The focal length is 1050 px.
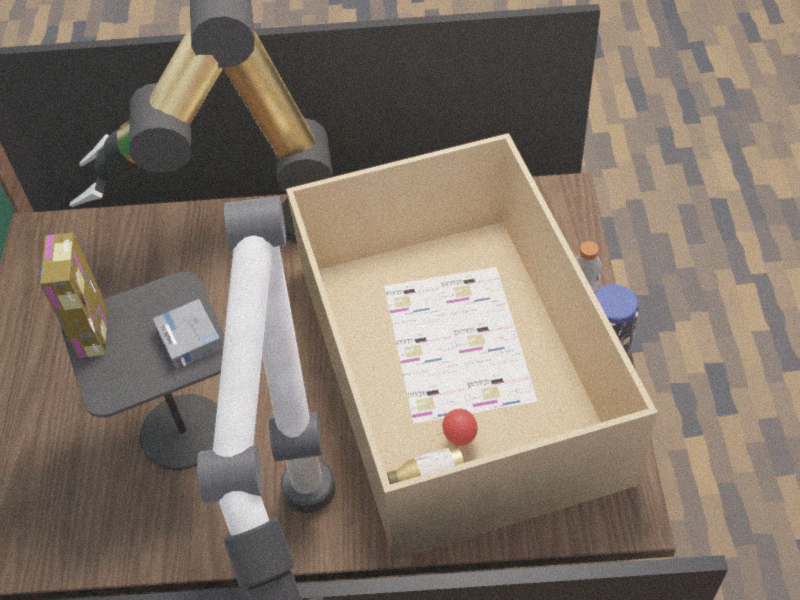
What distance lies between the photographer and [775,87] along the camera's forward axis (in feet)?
11.069

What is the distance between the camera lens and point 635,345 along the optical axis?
9.144 ft

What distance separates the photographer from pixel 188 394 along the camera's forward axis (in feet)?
5.852

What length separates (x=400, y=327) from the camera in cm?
185.3

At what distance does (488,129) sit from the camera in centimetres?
212.9

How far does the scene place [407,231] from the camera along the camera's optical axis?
1.935 metres

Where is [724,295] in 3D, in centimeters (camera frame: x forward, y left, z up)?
(287.3, -89.2, 1.2)

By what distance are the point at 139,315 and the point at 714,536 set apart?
152.4cm

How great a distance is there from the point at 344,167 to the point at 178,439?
0.733 metres

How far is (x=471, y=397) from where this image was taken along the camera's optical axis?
5.762 ft

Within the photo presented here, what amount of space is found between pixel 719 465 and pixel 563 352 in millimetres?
958

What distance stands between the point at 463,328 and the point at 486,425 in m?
0.201

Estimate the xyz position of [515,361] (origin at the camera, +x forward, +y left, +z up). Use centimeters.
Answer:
(179.6, -19.8, -10.6)

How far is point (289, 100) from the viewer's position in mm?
1759

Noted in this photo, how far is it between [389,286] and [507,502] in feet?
1.695

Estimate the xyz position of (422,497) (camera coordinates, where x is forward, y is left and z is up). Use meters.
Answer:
(1.459, -0.031, -0.276)

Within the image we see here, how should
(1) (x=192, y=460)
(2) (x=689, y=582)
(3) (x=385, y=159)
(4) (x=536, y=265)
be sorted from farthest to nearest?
(3) (x=385, y=159), (4) (x=536, y=265), (1) (x=192, y=460), (2) (x=689, y=582)

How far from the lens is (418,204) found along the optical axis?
6.193 feet

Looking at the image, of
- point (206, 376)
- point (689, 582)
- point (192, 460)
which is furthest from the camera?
point (192, 460)

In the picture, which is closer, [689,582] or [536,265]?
[689,582]

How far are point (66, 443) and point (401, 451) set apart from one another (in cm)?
56.1

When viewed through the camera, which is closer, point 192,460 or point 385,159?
point 192,460
